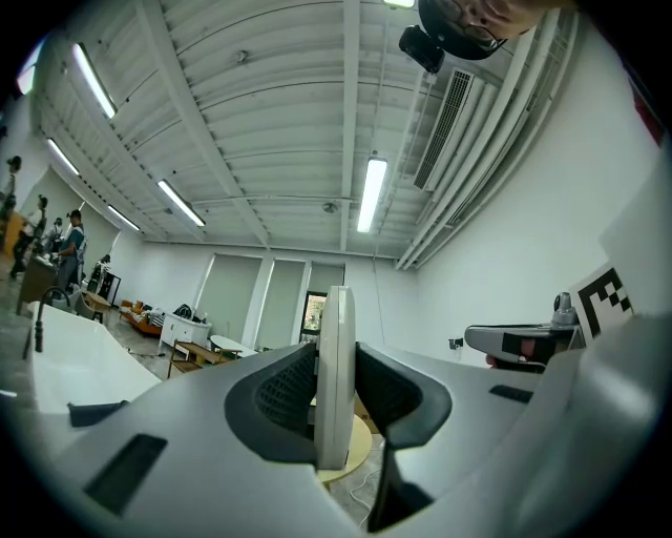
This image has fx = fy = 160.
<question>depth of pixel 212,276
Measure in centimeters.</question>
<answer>Estimated at 383.6 cm.</answer>
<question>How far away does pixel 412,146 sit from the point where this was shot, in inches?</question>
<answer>It's about 61.0 in away.</answer>
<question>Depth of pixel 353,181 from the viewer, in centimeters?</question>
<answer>I'd estimate 218.2 cm.</answer>
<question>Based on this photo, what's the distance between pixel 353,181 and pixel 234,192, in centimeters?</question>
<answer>~200.1 cm</answer>
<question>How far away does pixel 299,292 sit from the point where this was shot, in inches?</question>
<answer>145.3 in.</answer>
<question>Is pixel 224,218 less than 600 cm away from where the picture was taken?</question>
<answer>yes</answer>
